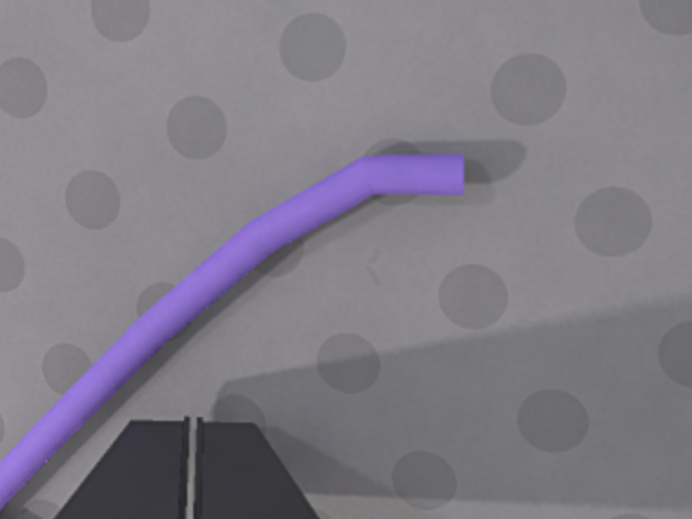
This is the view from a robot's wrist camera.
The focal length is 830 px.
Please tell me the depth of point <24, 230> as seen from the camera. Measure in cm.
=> 12.4 centimetres
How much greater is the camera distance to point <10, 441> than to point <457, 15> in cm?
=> 2.6 centimetres
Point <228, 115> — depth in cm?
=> 11.5 centimetres
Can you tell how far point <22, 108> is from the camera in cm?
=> 12.0 centimetres
